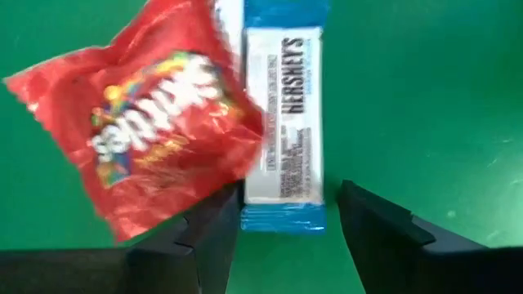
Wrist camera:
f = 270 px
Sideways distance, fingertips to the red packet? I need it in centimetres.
left: 5.3 cm

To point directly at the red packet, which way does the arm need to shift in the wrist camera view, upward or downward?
up

